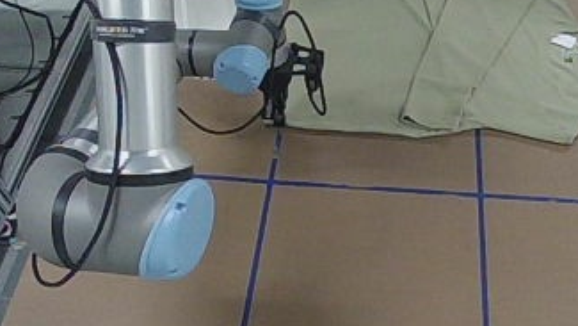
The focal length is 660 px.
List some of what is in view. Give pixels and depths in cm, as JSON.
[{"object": "white shirt hang tag", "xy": [562, 40], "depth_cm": 147.3}]
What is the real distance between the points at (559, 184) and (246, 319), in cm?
63.4
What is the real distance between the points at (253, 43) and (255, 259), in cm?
37.2
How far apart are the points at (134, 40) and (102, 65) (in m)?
0.044
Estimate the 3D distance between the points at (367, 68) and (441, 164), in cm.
30.6
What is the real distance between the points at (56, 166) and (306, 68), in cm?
51.2
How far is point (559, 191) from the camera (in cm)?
124.2
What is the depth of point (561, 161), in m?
1.290
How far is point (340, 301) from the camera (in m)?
1.108
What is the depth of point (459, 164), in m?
1.279
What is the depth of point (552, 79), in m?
1.407
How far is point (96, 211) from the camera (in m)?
0.707
